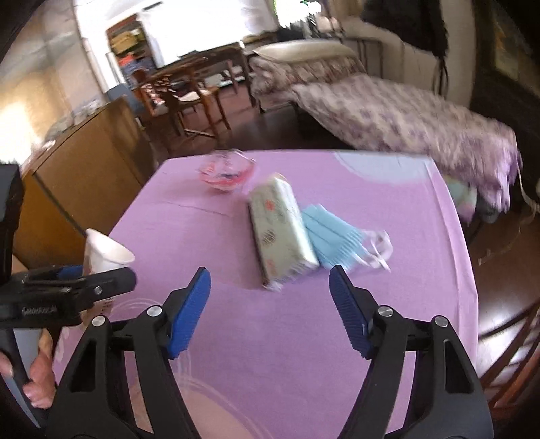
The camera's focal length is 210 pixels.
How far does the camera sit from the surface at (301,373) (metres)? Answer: about 0.115 meters
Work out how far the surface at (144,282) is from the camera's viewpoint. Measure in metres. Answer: about 0.192 meters
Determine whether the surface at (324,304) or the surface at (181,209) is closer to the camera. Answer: the surface at (324,304)
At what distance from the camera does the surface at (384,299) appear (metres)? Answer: about 0.136 meters
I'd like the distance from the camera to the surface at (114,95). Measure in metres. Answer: about 1.692 meters
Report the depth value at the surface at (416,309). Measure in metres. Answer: about 0.122 meters
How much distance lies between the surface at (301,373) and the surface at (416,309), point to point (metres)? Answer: about 0.100 meters
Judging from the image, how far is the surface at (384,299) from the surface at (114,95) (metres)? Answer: about 3.005 meters
